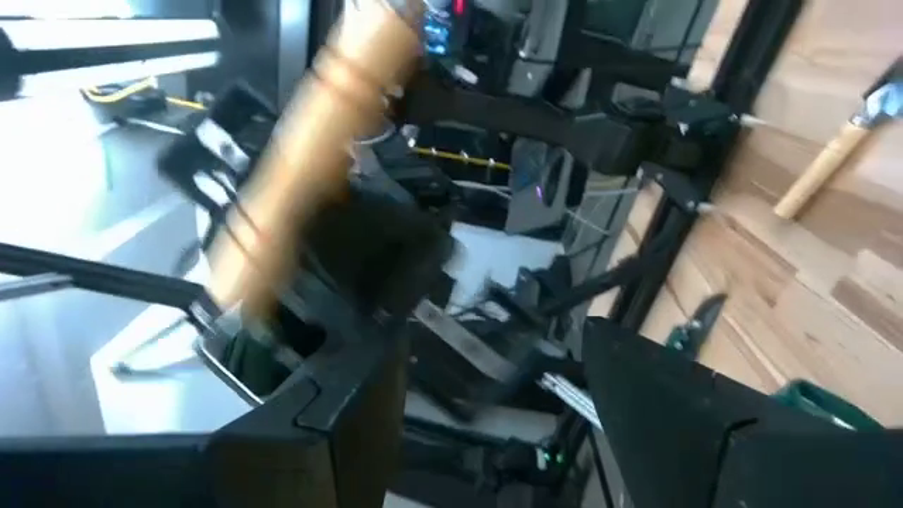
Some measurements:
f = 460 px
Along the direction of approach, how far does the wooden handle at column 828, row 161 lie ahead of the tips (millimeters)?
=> 288 millimeters
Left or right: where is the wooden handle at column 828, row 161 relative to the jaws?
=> Right
